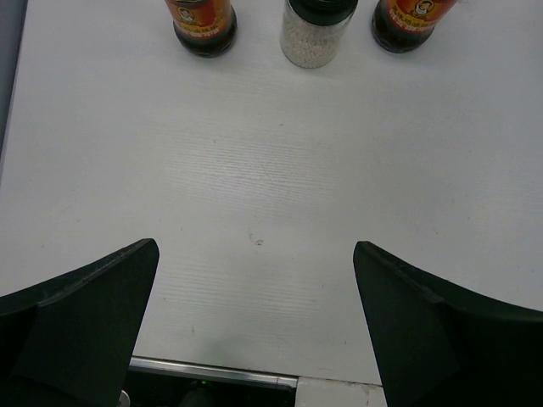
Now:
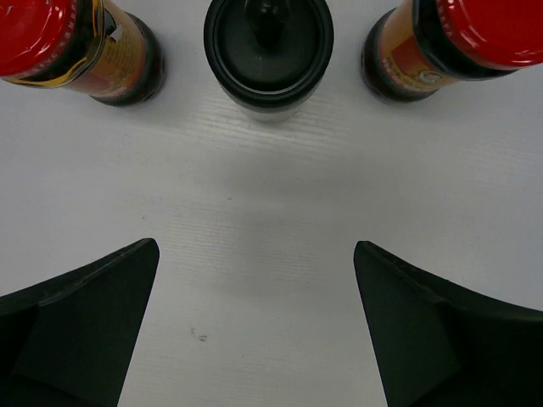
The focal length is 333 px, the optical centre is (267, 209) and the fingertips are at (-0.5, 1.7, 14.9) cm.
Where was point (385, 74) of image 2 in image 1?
[391, 22]
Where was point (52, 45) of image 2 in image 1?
out of view
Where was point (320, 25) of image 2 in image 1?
out of view
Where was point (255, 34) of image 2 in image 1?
out of view
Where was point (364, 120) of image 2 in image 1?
[377, 69]
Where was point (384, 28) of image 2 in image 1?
out of view
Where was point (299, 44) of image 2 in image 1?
out of view
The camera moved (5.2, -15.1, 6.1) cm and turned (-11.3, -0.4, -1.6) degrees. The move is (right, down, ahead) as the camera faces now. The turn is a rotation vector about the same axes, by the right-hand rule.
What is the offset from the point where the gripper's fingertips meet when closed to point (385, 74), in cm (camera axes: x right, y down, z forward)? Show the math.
Same point in image 1: (391, 22)
Lens distortion: small
Without the rotation = (391, 22) rotated by (11.3, 0.4, 1.6) degrees = (419, -73)
Disparity in y = -73 - 74 = -147 px
Pixels from centre = -73 - 209 = -282 px
Depth = (focal length * move down - pixels from centre * move ahead) / disparity = (333 * (-15.1) - (-282) * 6.1) / (-147) = (-5028.3 - (-1720.2)) / (-147) = -3308.1 / (-147) = 22.5 cm
Right of the camera = (x - centre x) * depth / focal length = (385 - 267) * 22.5 / 333 = 8.0 cm
Down from the camera = (y - centre y) * depth / focal length = (74 - 209) * 22.5 / 333 = -9.1 cm
Offset = (right, down, depth) - fingertips = (8.0, -9.1, 22.5) - (-0.5, 1.7, 14.9) = (8.5, -10.8, 7.6) cm
Between the fingers? no
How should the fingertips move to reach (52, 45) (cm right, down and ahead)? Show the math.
Same point in image 1: out of view, so can't triangulate
Depth by eye ≈ 13.3 cm
Right of the camera ≈ -8.8 cm
Down from the camera ≈ -6.7 cm
Offset = (right, down, depth) - fingertips = (-8.8, -6.7, 13.3) - (-0.5, 1.7, 14.9) = (-8.3, -8.4, -1.6) cm
Between the fingers? no
